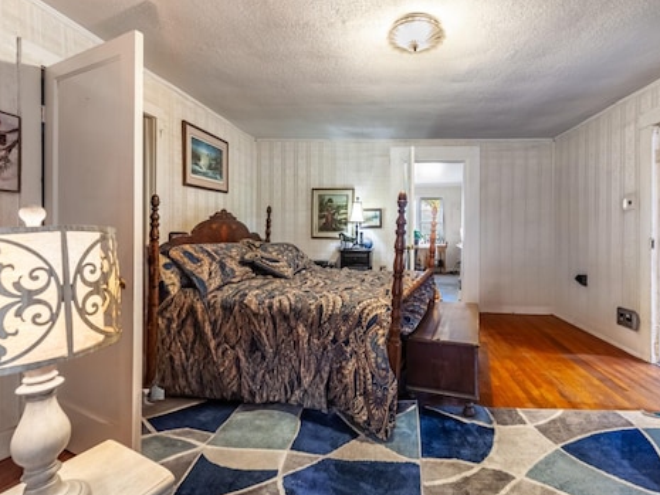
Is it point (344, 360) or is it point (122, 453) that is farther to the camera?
point (344, 360)

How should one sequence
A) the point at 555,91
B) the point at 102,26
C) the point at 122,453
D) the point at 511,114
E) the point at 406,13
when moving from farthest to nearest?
the point at 511,114 → the point at 555,91 → the point at 102,26 → the point at 406,13 → the point at 122,453

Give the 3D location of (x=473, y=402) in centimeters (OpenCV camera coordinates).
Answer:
(91, 95, 205)

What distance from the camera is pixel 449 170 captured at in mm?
7157

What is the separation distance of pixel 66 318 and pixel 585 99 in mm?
3957

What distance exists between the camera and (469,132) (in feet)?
13.3

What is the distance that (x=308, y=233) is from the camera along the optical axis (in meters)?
4.79

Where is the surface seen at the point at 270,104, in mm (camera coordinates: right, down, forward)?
(-562, -1454, 3437)

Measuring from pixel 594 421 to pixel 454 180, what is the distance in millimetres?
6916

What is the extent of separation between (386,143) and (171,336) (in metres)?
3.41

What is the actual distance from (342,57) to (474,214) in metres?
2.88

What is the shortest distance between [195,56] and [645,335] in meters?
4.34

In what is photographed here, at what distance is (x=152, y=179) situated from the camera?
3.05 metres

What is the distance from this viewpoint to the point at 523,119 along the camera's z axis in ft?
11.4

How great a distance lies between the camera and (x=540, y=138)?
4.13m

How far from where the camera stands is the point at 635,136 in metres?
2.74

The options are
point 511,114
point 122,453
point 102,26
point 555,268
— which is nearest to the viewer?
point 122,453

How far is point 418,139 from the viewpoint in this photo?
173 inches

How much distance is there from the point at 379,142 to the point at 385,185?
591mm

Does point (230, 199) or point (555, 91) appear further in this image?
point (230, 199)

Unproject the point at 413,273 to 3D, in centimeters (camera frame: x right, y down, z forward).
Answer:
(83, 23, 317)

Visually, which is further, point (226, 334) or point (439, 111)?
point (439, 111)

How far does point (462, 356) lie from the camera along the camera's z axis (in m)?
2.06
